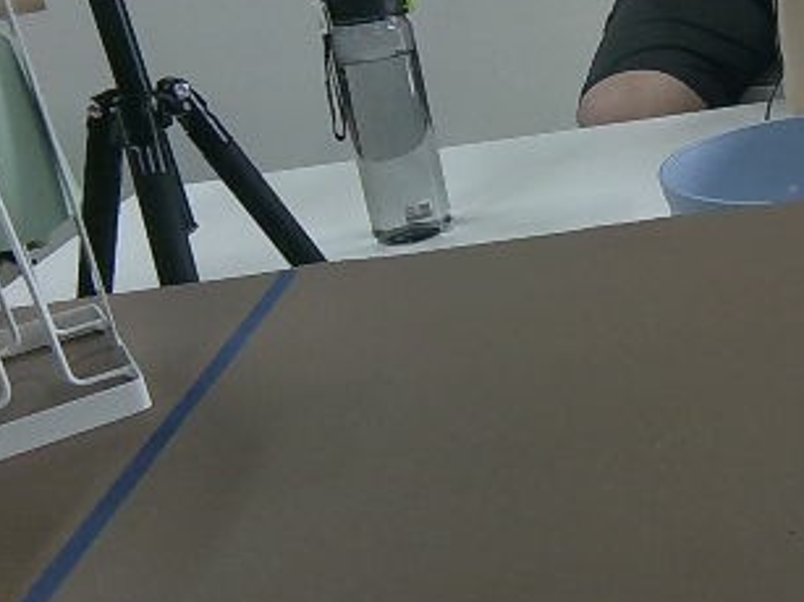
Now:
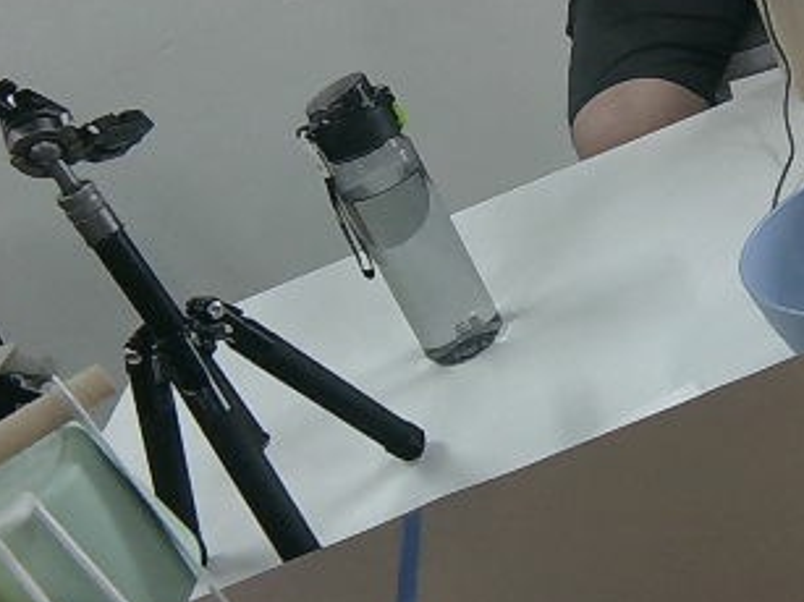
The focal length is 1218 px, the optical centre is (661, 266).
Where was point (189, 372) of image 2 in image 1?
[138, 129]
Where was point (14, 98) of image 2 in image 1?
out of view
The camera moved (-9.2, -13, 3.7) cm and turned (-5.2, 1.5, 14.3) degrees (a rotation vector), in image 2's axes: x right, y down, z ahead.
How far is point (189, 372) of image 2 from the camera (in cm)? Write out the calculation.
Match in image 1: (138, 129)
Lens distortion: small
With the camera's turn undone = (138, 129) rotated by (5.2, -1.5, -14.3) degrees = (63, 156)
Disparity in y = 156 − 372 = -216 px
Pixels from centre = 156 − 266 = -110 px
Depth = (focal length × move down − pixels from centre × move ahead) / disparity = (1218 × (-13) − (-110) × 3.7) / (-216) = (-15834 − (-407)) / (-216) = -15427 / (-216) = 71.4 cm
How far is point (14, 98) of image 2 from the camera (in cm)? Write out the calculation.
Match in image 1: out of view, so can't triangulate
Depth by eye ≈ 66.7 cm
